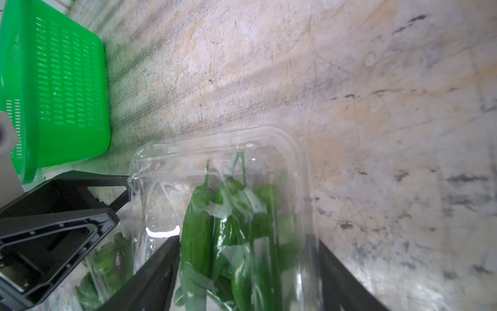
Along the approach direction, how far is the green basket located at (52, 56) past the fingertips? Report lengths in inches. 7.8
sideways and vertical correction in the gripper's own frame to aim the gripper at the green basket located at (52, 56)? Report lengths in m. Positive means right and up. (-0.261, 0.087)
